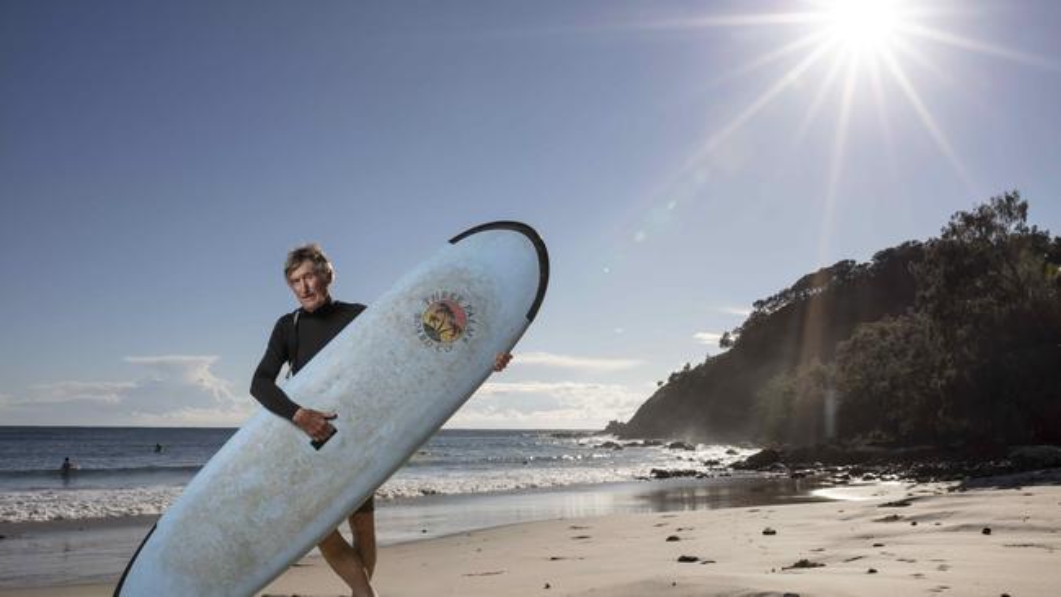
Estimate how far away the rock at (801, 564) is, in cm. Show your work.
Endpoints: (783, 567), (825, 565)
Actual size ≈ 27.9 cm
Apparent size = √((825 − 783)² + (567 − 565)²) = 42 px
Focal length ≈ 750 px
Distance = focal length × actual size / apparent size = 750 × 27.9 / 42 = 498.2 cm
